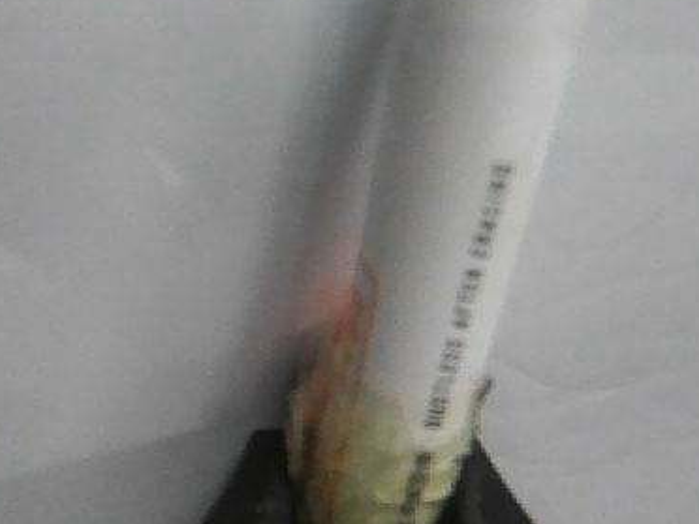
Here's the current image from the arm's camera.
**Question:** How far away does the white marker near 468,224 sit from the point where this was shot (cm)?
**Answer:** approx. 7.9 cm

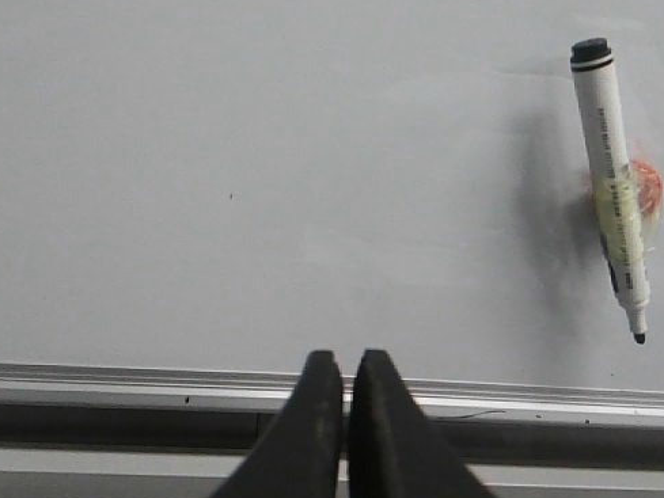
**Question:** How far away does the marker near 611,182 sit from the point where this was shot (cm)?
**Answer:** approx. 26.3 cm

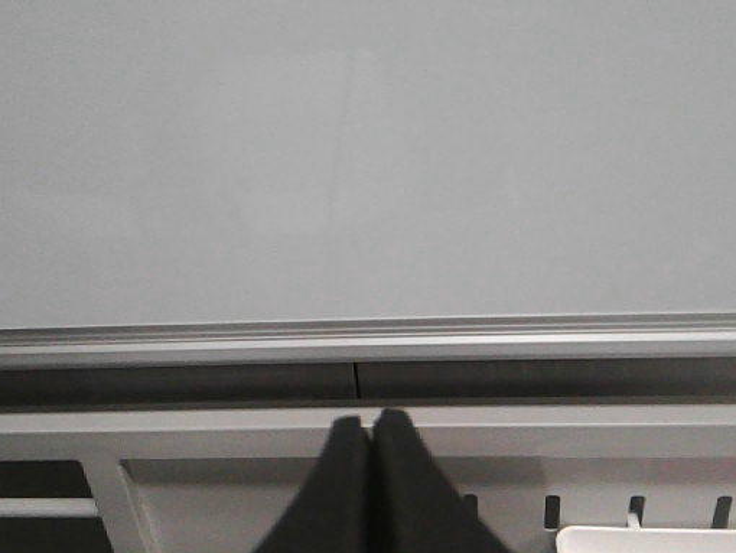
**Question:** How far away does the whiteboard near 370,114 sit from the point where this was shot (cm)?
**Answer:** approx. 25.7 cm

